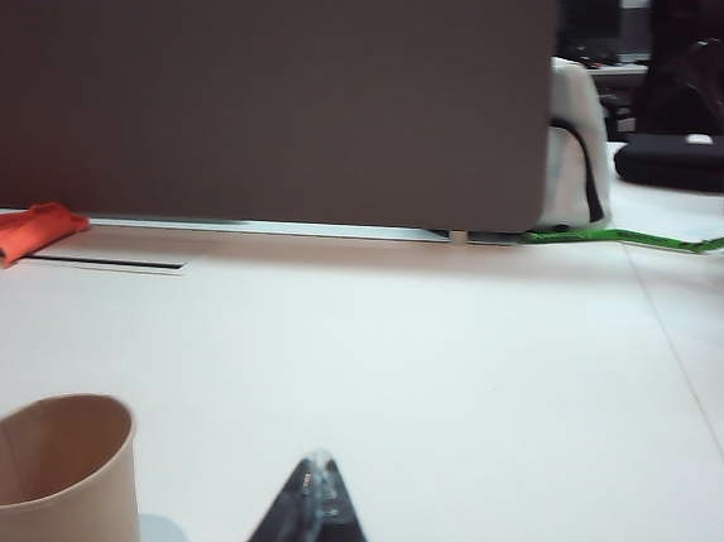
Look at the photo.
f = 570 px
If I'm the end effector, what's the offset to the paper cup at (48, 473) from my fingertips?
left by 15.7 centimeters, down by 17.3 centimeters, forward by 12.1 centimeters

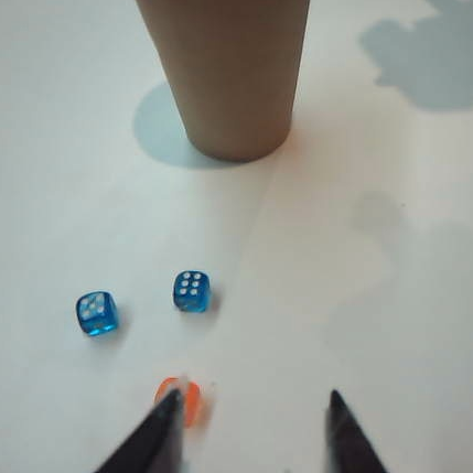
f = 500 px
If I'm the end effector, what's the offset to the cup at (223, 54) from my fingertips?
left by 2.1 centimeters, up by 4.0 centimeters, forward by 12.5 centimeters

